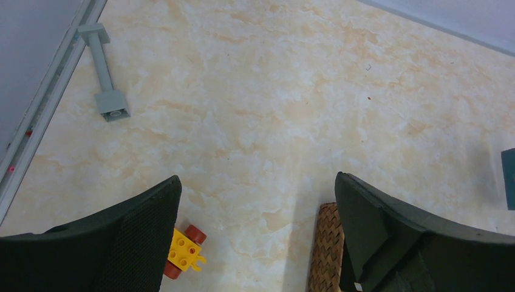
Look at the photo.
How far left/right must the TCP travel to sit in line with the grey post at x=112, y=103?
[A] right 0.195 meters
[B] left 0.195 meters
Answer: [B]
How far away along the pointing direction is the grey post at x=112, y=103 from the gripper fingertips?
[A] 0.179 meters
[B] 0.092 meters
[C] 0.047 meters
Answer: [A]
